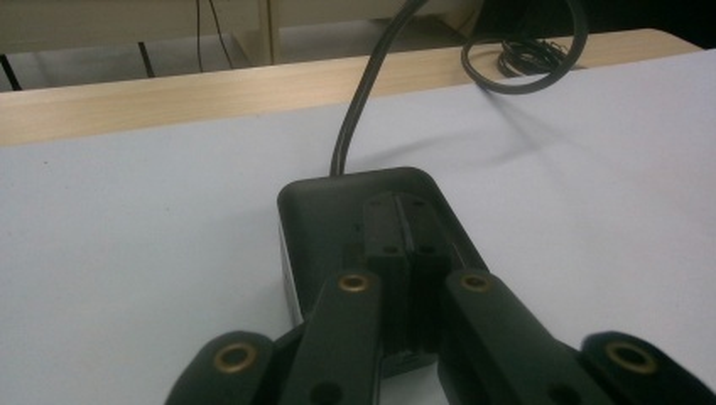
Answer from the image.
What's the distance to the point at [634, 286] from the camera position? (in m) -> 0.188 meters
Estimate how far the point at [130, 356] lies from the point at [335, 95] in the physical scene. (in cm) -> 23.7 centimeters
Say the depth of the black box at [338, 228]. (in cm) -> 11.2 centimeters
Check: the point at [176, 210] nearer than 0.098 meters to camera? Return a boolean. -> false
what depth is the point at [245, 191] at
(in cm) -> 20.3 centimeters
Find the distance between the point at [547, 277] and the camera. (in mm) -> 186 millimeters
